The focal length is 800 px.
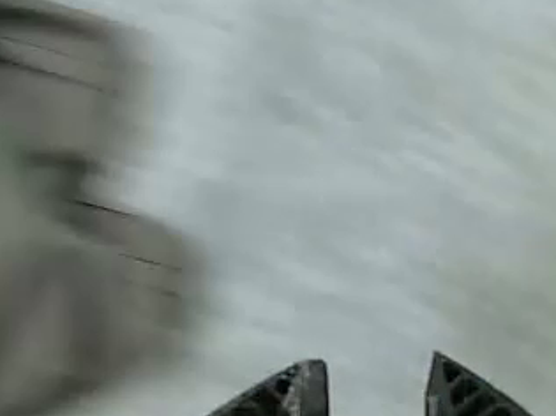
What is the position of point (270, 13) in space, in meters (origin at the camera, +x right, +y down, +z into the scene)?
(-0.002, -0.053, 0.224)

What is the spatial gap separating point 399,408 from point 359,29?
0.11m

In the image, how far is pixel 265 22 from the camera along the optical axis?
0.22 m

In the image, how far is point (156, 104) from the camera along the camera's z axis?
0.729 feet

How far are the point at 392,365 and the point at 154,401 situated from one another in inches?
2.56

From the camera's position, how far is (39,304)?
0.703 feet

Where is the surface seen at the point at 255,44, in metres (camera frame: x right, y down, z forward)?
(-0.006, -0.044, 0.223)

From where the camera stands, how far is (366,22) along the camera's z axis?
22.5cm

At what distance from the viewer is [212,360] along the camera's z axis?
0.22 meters

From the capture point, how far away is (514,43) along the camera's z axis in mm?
227

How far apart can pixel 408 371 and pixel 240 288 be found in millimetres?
52

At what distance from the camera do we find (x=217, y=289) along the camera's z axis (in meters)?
0.22

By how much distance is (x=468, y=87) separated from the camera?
226 mm

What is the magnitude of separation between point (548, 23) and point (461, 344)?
95 millimetres

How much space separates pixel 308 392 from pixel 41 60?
132 mm

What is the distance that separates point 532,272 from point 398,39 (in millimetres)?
76

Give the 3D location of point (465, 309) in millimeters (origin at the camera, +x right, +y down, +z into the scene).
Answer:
(53, 29, 222)

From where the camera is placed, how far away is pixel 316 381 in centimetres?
12.4
